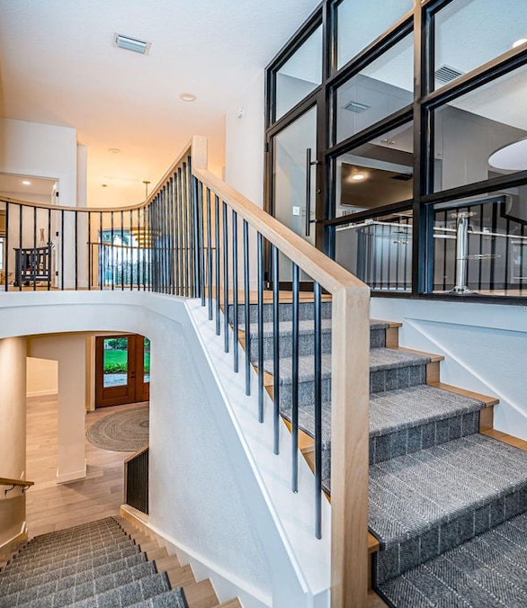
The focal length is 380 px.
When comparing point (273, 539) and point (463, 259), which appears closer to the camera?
point (273, 539)

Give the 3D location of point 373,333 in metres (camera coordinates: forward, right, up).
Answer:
(2.51, 0.74, -0.20)

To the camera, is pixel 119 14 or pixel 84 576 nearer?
pixel 84 576

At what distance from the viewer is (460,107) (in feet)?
7.68

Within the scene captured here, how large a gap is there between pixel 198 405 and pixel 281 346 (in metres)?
0.58

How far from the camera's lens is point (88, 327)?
4.10 meters

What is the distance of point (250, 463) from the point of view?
1403mm

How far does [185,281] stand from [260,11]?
2507 mm

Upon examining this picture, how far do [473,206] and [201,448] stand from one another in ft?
6.97

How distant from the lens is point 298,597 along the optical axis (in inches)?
42.3

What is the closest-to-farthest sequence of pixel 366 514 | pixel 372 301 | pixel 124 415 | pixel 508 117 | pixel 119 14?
pixel 366 514 < pixel 508 117 < pixel 372 301 < pixel 119 14 < pixel 124 415

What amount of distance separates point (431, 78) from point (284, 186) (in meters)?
1.90

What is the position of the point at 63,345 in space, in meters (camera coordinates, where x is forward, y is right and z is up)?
(5.86, -3.06, -0.64)

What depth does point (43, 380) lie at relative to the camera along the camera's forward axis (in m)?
9.81

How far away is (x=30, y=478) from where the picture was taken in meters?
6.24

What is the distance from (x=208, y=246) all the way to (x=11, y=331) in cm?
258

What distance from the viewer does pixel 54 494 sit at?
5.72 metres

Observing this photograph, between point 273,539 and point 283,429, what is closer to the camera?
point 273,539

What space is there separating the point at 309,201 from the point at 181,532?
109 inches

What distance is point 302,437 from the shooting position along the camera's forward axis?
1516 millimetres

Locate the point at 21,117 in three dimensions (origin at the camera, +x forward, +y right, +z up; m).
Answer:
(5.48, -3.45, 2.65)

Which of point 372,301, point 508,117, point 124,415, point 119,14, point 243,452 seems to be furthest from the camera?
point 124,415

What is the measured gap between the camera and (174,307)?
8.44ft
